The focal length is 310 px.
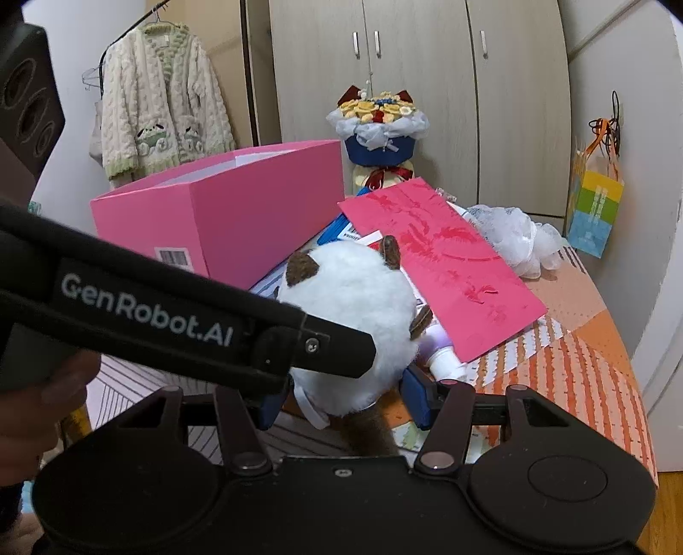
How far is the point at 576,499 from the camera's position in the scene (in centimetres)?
3.5

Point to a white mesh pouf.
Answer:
(517, 239)

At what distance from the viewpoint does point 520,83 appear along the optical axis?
0.74 meters

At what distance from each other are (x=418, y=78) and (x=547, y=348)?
1.01 metres

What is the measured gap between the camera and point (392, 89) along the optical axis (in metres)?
0.89

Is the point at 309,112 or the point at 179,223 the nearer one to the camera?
the point at 179,223

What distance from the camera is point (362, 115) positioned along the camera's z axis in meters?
0.74

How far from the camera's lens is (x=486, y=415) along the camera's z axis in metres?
0.09

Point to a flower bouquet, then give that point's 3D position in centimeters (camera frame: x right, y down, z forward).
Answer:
(378, 124), at (9.3, -43.9, 72.5)

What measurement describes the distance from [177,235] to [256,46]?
1.32 meters

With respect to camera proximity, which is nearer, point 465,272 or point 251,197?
point 465,272

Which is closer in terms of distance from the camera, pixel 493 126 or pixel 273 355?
pixel 273 355

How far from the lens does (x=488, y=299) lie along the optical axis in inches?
7.89

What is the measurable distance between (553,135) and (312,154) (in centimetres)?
94.7

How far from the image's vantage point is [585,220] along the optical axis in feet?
1.83

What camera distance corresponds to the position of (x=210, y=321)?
5.7 cm

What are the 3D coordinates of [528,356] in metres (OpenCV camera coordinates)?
(0.120, 0.039, 0.178)

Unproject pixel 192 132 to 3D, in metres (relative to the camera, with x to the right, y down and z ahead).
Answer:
(-0.582, -0.642, 1.027)

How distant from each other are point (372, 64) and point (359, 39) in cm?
10.8
